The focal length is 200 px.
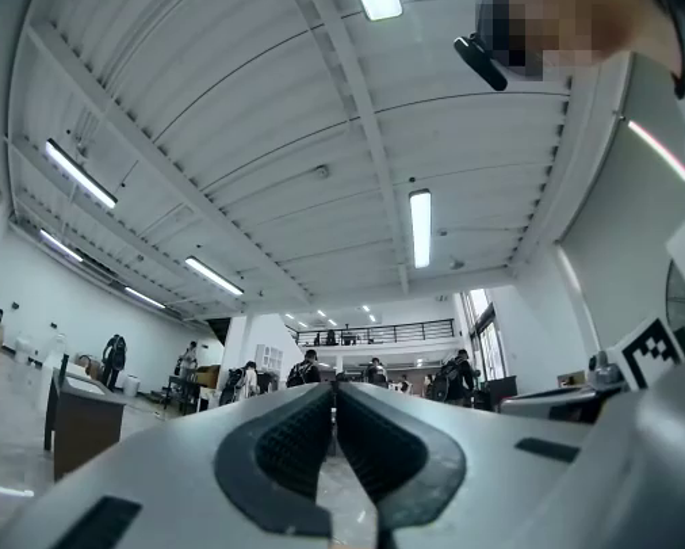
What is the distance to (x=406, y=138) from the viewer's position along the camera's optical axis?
1521 mm

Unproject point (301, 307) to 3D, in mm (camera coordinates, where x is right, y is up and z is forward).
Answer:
(-839, -665, 4045)

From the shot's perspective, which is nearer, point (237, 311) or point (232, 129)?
point (232, 129)

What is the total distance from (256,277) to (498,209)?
385.9 centimetres

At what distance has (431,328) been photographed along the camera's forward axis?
18.868 feet

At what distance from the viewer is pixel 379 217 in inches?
91.29

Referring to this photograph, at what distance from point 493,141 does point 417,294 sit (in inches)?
100.14

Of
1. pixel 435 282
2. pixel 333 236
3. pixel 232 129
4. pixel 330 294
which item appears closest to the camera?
pixel 232 129

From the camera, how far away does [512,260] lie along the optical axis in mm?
2896

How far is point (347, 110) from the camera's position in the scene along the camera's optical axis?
1.33 metres

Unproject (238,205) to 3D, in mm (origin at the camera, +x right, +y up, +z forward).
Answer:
(-1197, 817, 2136)

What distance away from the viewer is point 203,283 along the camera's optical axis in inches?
146.55

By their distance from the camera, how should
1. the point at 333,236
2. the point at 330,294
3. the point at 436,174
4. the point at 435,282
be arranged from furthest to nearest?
the point at 330,294 > the point at 435,282 > the point at 333,236 > the point at 436,174

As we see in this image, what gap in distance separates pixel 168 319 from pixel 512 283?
797.4 centimetres

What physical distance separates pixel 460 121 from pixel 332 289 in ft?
10.65

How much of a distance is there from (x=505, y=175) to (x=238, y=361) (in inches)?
213.50

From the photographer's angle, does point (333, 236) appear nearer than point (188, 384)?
Yes

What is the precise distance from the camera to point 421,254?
2.32 metres

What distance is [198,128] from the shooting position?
1326 millimetres

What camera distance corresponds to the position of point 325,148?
1618 millimetres

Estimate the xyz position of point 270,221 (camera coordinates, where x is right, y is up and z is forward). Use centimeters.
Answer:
(-88.8, 65.9, 237.6)

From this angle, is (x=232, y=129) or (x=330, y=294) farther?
(x=330, y=294)

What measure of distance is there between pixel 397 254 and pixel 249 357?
382.7cm
